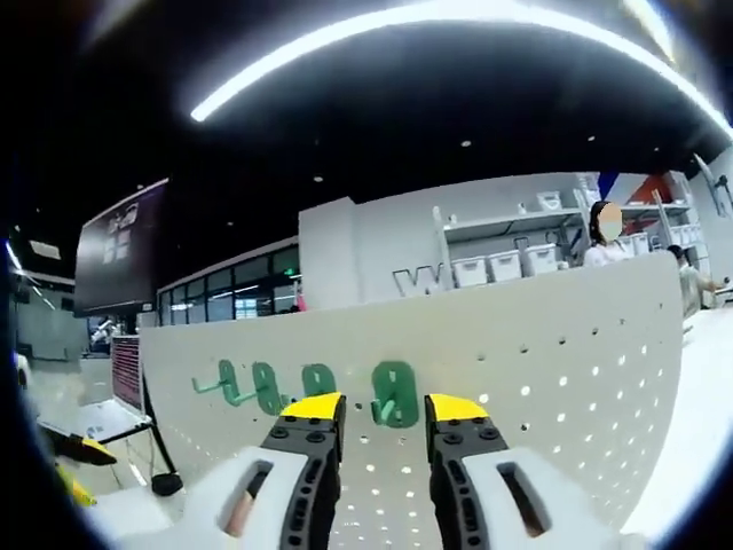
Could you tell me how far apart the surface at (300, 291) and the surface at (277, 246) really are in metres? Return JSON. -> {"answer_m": 1.12}
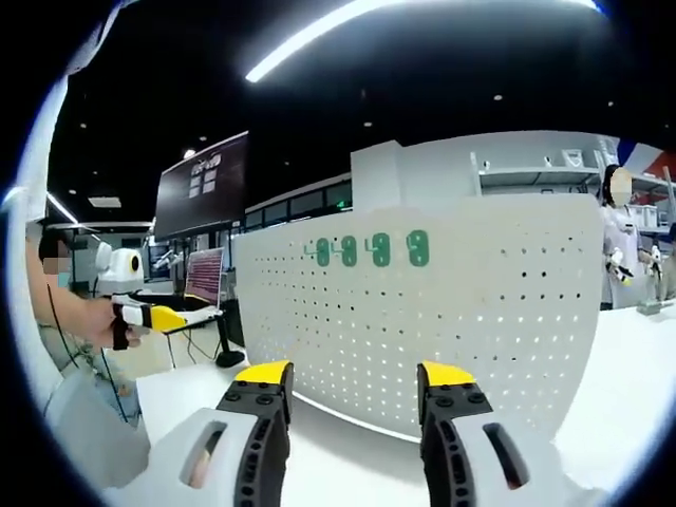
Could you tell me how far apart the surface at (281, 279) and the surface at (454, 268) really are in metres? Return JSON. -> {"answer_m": 0.31}
